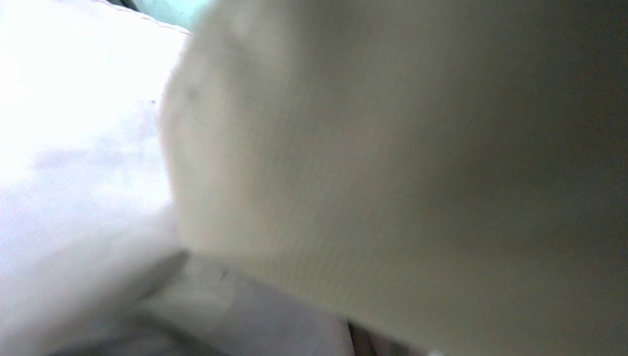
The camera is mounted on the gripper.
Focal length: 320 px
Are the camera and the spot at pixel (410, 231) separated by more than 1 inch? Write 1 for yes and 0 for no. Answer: 1
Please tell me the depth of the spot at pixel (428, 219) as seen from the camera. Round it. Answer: 2 inches
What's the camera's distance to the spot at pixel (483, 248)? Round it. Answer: 2 inches
